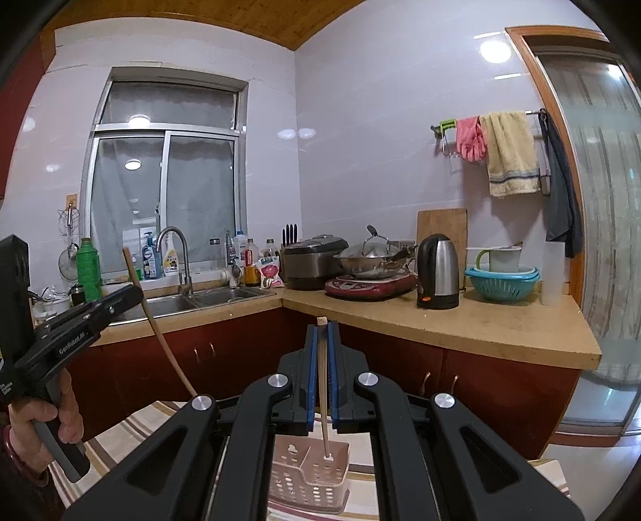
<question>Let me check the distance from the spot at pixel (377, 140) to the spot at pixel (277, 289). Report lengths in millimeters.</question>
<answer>About 1001 mm.</answer>
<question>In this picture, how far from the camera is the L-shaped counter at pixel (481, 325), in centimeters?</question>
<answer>About 53.3 cm.</answer>
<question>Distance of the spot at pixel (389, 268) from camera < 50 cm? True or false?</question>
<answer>False.</answer>
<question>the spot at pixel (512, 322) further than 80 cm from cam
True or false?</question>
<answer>False.</answer>
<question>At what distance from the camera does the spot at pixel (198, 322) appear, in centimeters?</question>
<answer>About 81.1 cm.</answer>
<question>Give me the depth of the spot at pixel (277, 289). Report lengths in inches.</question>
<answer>About 48.5 in.</answer>
